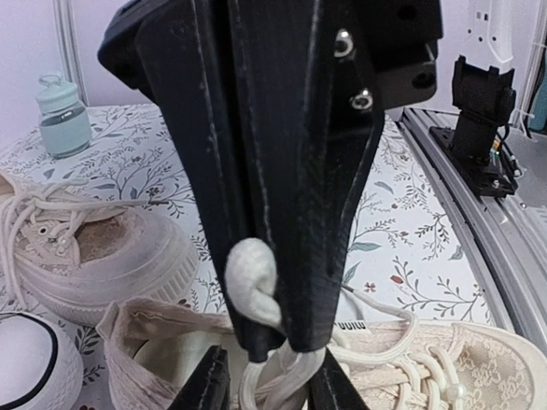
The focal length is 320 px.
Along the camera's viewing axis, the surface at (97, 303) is 18 cm out.
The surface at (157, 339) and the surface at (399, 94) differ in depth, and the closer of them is the surface at (399, 94).
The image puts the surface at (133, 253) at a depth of 19 cm.
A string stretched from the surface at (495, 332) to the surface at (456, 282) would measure 10 cm.
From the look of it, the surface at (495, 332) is 14 cm from the camera.
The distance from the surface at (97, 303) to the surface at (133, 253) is 4 cm.
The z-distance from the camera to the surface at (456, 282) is 23 cm.
